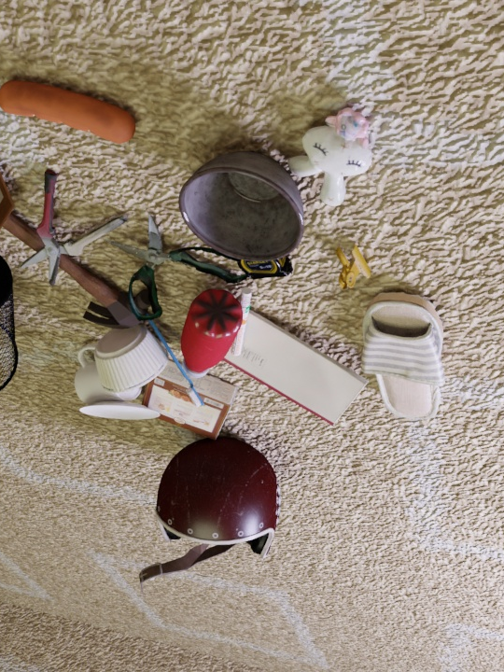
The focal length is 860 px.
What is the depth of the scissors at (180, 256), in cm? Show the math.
Edges: (139, 319), (245, 274)
Physical size parallel to the image plane ~ 15.6 cm
Apparent size = sqrt((245 - 139)**2 + (319 - 274)**2) = 115 px
Depth = focal length * physical size / apparent size = 860 * 15.6 / 115 = 116.7 cm
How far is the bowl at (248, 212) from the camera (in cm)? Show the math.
Edges: (178, 205), (303, 205)
Physical size parallel to the image plane ~ 14.1 cm
Apparent size = 303 - 178 = 125 px
Depth = focal length * physical size / apparent size = 860 * 14.1 / 125 = 97.0 cm
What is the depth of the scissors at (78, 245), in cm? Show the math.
Edges: (21, 267), (126, 217)
Physical size parallel to the image plane ~ 15.7 cm
Apparent size = sqrt((126 - 21)**2 + (267 - 217)**2) = 116 px
Depth = focal length * physical size / apparent size = 860 * 15.7 / 116 = 116.4 cm
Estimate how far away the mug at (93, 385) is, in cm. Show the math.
Edges: (74, 388), (141, 388)
Physical size parallel to the image plane ~ 11.1 cm
Apparent size = 141 - 74 = 67 px
Depth = focal length * physical size / apparent size = 860 * 11.1 / 67 = 142.5 cm
